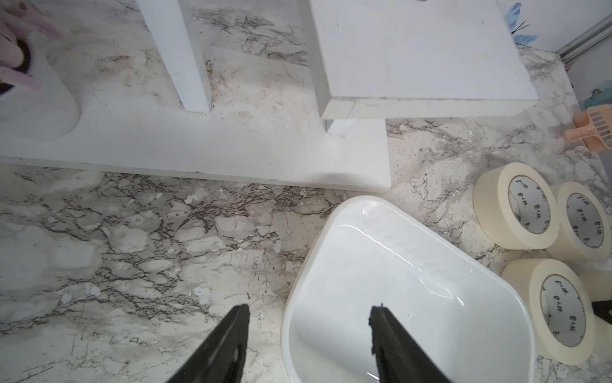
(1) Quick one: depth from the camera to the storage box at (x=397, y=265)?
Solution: ~266 millimetres
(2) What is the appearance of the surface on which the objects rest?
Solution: The objects rest on a pale surface with a grey and brown marble-like pattern.
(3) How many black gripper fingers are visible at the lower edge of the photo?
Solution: Two.
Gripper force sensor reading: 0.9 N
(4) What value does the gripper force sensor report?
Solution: 0.9 N.
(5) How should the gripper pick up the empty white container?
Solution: Grip its rim gently and keep it level.
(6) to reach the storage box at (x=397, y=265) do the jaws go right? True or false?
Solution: true
